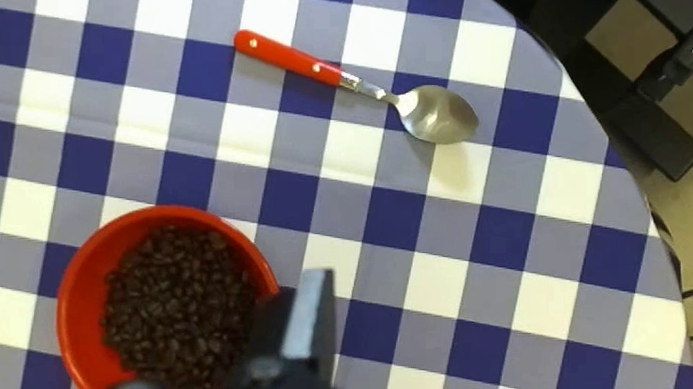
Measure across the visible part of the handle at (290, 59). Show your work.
Real size: about 8.6 cm
Edge pixels: (235, 38), (341, 78)
Size in the image = sqrt((341 - 235)^2 + (78 - 38)^2) = 113 px
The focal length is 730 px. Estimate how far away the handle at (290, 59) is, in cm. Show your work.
Depth = focal length * real size / size in the image = 730 * 8.6 / 113 = 55.6 cm
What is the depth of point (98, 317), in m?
0.544
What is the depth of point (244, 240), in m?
0.505
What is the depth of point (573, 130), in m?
0.535
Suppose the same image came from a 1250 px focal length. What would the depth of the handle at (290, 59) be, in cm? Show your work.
Depth = focal length * real size / size in the image = 1250 * 8.6 / 113 = 95.1 cm
